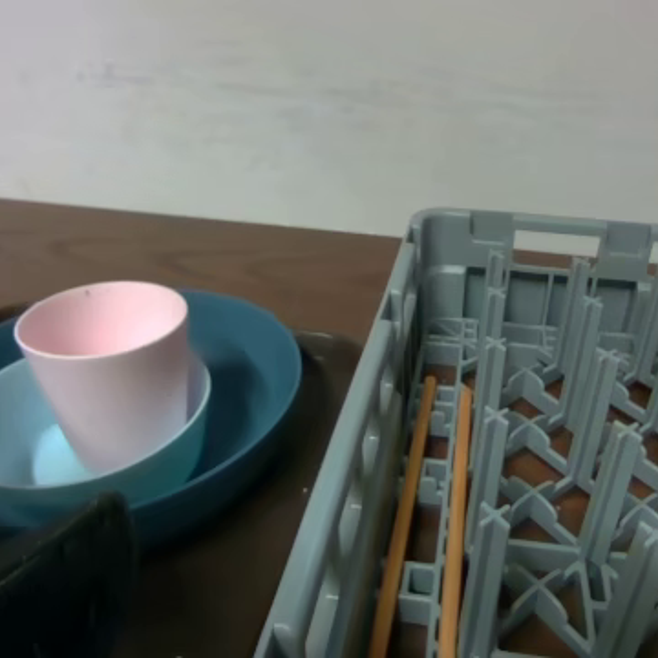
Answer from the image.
Which way in the image, up or down, should the robot move the pink cup to put it at the light-blue bowl @ (8, 446)?
Answer:
down
Would the pink cup be to the left of the fingers in this picture?
Answer:
yes
Should the gripper move to the right or to the left in order to line up with the light-blue bowl @ (8, 446)?
Answer:
left
